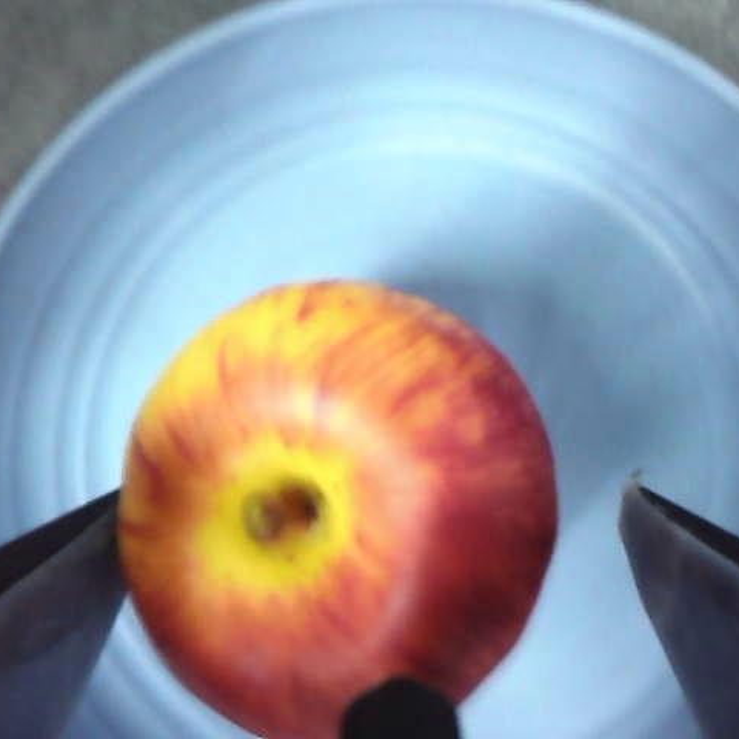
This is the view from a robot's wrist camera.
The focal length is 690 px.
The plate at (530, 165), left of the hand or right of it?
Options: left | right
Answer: right
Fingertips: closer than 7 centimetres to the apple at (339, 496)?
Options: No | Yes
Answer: Yes
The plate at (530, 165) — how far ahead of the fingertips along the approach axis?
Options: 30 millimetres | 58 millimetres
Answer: 58 millimetres
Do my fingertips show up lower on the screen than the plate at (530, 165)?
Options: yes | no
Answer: yes
